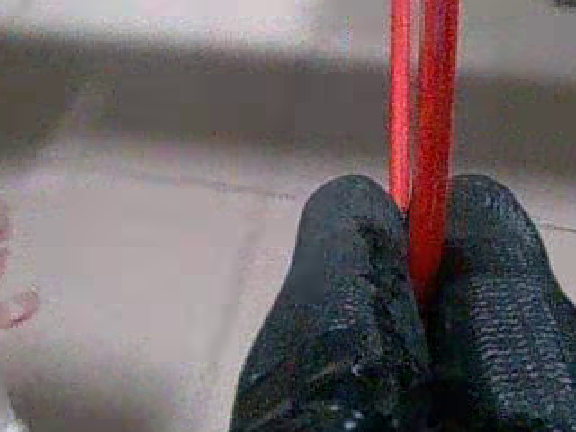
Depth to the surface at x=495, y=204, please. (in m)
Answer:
~0.08 m
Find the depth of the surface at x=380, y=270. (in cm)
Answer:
~7 cm
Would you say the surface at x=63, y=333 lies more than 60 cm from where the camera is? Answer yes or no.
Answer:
yes
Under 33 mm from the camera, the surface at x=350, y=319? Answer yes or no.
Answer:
no
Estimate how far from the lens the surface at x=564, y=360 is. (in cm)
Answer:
~6 cm
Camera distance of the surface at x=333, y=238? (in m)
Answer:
~0.07 m
